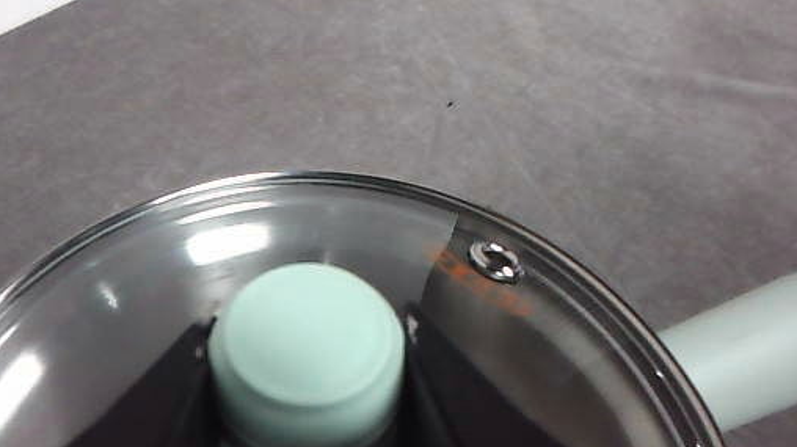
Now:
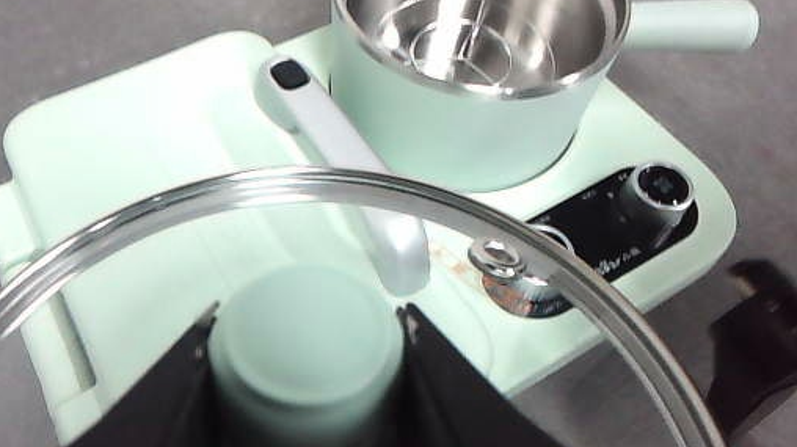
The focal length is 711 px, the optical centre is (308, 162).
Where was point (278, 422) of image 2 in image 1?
moved
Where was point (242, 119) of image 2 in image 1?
out of view
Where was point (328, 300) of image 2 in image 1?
moved
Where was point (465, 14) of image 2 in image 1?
hidden
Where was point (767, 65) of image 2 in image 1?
[754, 275]
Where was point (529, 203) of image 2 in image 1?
out of view
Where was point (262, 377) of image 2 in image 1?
moved
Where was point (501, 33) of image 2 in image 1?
hidden
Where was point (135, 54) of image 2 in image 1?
out of view
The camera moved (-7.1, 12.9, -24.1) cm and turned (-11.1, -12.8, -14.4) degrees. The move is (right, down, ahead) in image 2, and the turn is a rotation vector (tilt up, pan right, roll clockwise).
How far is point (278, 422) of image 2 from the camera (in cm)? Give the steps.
Match in image 1: it moved, so can't triangulate
Depth by eye: about 10.0 cm
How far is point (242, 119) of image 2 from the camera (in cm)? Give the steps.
Match in image 1: out of view, so can't triangulate
Depth by eye: about 40.2 cm
